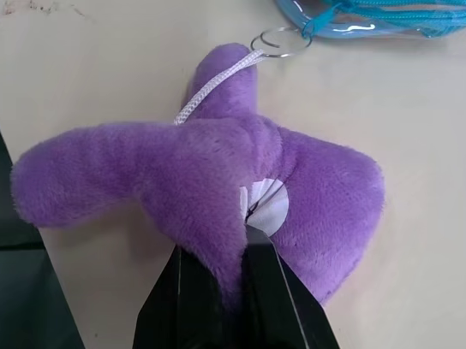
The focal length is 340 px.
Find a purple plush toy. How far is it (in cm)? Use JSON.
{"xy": [212, 174], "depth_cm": 7.3}
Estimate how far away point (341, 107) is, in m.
0.144
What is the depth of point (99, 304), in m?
0.111
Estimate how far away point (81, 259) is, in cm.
11.5
